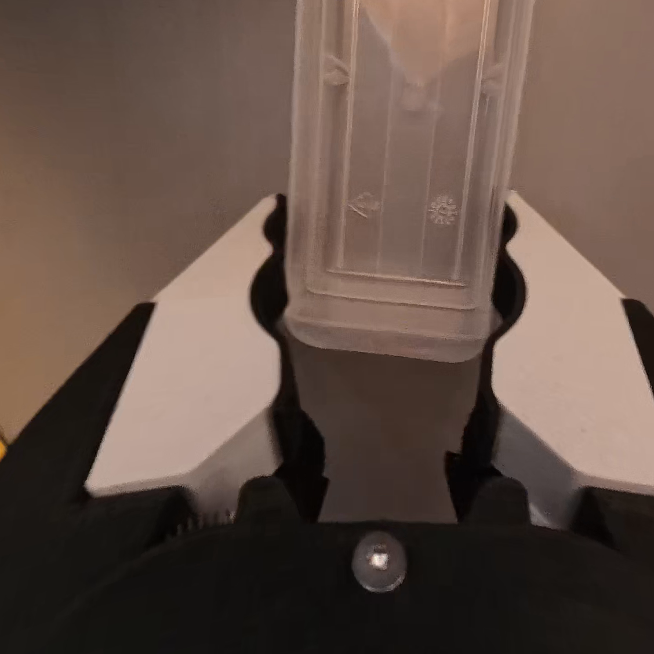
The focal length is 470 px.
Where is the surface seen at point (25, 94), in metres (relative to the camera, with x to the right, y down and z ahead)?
(-0.102, -0.081, 0.164)

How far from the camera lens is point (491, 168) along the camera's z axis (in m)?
0.12

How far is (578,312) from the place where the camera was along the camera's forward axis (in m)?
0.08

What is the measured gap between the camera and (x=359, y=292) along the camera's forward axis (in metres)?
0.14

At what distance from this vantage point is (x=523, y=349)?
78 mm

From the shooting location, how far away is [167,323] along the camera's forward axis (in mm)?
93

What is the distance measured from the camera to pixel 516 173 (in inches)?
5.43

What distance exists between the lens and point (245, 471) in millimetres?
77

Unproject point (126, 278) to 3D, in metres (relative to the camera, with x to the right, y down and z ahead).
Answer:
(-0.072, -0.021, 0.183)

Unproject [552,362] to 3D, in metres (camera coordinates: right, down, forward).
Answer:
(0.038, 0.005, 0.076)

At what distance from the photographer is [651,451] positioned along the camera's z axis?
0.06m

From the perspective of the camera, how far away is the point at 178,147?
0.524 feet
